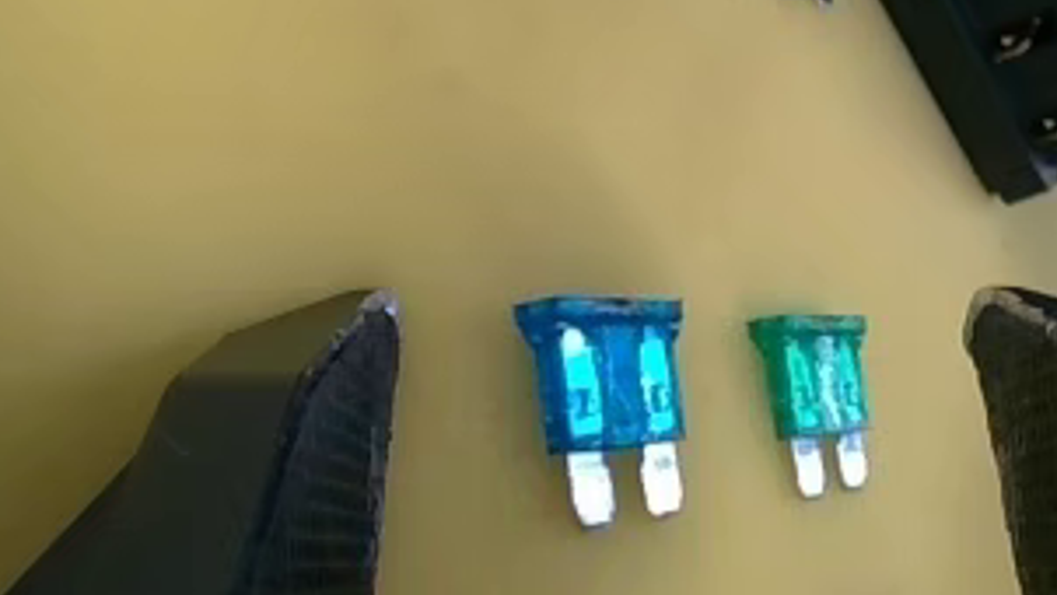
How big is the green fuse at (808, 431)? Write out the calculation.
Physical size ≈ 1.8 cm
Edge pixels: (808, 316), (808, 495)
Size in pixels = 495 − 316 = 179 px
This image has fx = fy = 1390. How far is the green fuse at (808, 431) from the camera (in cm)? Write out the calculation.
Distance from the camera = focal length × physical size ÷ size in pixels = 1390 × 1.8 ÷ 179 = 14.0 cm
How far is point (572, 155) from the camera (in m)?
0.12
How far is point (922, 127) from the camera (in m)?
0.19
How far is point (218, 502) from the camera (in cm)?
6.4
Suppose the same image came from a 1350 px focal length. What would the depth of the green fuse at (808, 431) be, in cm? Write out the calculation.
Distance from the camera = focal length × physical size ÷ size in pixels = 1350 × 1.8 ÷ 179 = 13.6 cm
